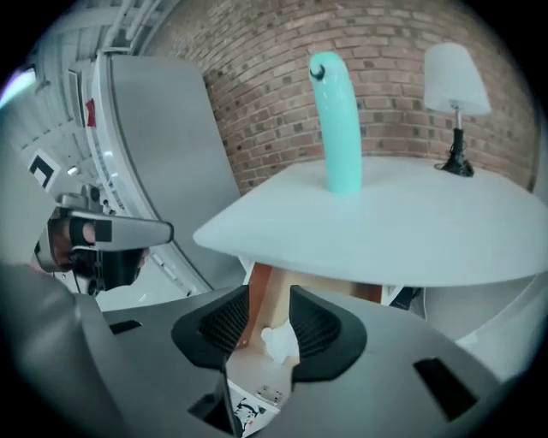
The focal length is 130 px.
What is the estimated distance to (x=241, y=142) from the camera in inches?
26.44

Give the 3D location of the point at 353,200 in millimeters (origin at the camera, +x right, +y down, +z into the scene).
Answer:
(127, -36, 183)

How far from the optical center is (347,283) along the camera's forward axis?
0.28 meters

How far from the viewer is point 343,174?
0.615ft

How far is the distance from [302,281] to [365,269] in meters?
0.26

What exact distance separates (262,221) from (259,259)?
72mm

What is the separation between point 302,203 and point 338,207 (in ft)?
0.20

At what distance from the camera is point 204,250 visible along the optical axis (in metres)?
0.58

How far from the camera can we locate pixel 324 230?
14.8cm

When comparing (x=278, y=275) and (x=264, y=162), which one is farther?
(x=264, y=162)

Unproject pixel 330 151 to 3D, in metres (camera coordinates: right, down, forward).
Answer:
(0.094, -0.115, 0.183)

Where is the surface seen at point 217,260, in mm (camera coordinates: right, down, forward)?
(-292, 201, 653)

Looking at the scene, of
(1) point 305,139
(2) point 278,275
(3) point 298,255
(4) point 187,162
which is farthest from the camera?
(1) point 305,139

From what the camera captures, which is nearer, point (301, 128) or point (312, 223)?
point (312, 223)

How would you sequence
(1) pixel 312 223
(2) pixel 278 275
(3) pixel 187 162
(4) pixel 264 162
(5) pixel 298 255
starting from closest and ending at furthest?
(5) pixel 298 255, (1) pixel 312 223, (2) pixel 278 275, (3) pixel 187 162, (4) pixel 264 162

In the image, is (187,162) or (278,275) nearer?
(278,275)

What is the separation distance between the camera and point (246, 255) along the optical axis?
153 mm

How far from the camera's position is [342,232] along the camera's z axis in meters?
0.14

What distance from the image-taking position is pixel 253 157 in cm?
70.2

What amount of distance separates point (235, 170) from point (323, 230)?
31.81 inches

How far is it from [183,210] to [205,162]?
0.26 meters

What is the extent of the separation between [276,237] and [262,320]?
0.28m

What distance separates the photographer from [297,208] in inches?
8.22
